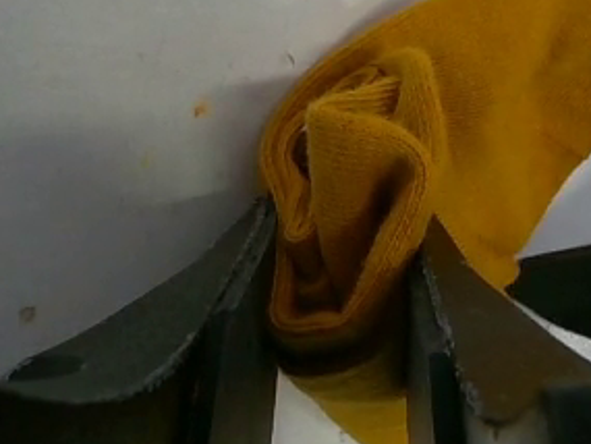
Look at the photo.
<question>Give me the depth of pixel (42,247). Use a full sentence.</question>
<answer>Relative to the camera, pixel (42,247) sits at a depth of 132 mm.</answer>
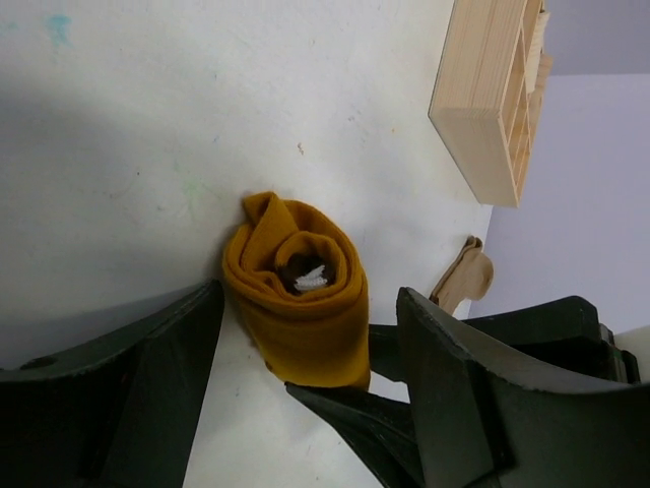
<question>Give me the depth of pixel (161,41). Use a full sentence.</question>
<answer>Relative to the camera, pixel (161,41) sits at a depth of 113 mm.</answer>
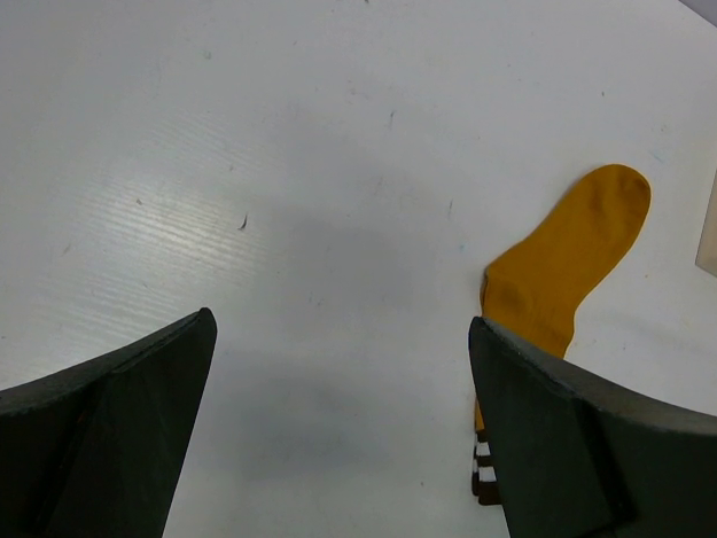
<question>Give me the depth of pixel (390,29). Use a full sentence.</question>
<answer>Relative to the camera, pixel (390,29) sits at a depth of 360 mm.</answer>
